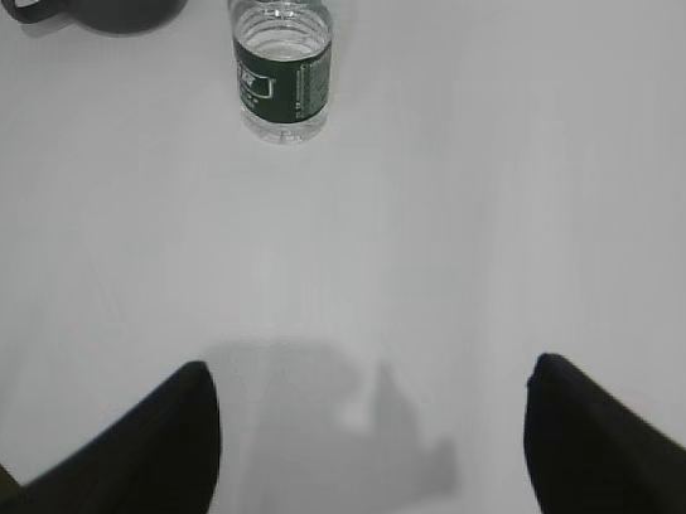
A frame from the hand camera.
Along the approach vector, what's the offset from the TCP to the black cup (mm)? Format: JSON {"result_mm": 380}
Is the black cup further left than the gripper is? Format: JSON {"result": true}
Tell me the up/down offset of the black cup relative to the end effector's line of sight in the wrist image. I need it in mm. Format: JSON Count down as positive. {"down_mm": -57}
